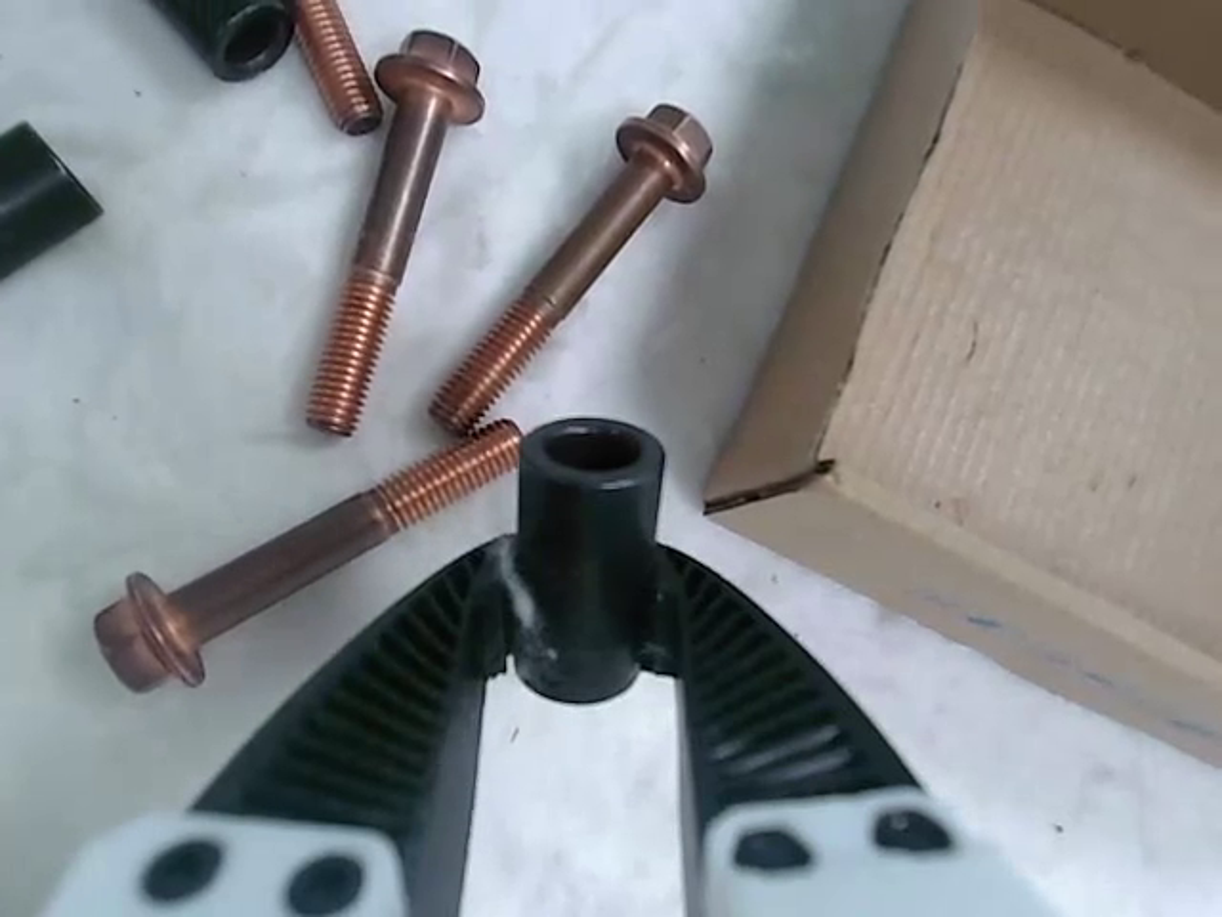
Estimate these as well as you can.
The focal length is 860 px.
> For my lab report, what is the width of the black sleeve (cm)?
2.2 cm
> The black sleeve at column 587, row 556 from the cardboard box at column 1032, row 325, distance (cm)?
15.1 cm
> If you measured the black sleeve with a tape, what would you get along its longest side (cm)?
4.3 cm
